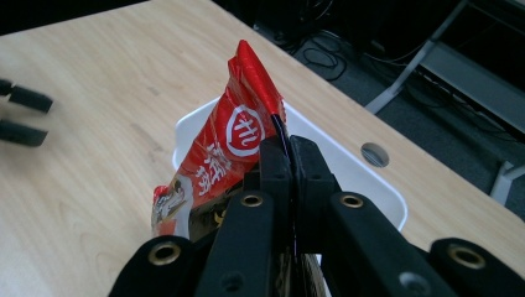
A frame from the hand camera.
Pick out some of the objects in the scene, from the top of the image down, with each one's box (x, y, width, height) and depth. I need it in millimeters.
1. black cable: [301, 32, 47, 50], 1745 mm
2. black cable: [277, 38, 30, 18], 1723 mm
3. black cable: [369, 59, 32, 24], 1807 mm
4. black cable: [405, 80, 120, 65], 1736 mm
5. white plastic bin: [172, 99, 235, 131], 304 mm

